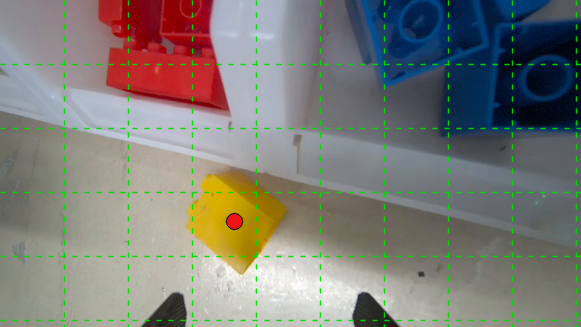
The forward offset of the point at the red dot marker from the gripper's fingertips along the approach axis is 0.036 meters.
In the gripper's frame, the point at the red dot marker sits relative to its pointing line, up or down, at 0.013 meters up.
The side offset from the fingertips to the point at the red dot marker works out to 0.018 meters left.
